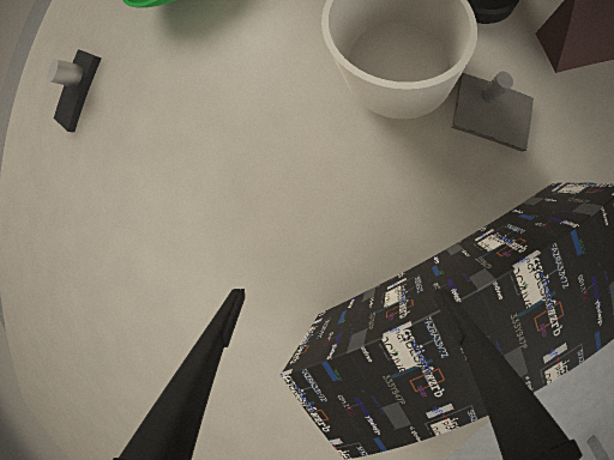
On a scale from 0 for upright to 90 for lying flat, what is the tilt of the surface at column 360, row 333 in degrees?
0

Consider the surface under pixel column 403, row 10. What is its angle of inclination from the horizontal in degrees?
90

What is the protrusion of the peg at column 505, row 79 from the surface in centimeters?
3.9

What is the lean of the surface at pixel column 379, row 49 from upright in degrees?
90

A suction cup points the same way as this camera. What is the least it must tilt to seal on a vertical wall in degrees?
72

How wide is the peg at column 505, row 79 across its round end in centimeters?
1.2

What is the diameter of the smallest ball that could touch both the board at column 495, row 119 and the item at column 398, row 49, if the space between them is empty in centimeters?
0.5

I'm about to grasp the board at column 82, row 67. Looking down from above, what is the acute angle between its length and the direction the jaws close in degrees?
61

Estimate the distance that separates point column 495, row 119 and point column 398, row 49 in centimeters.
9.4

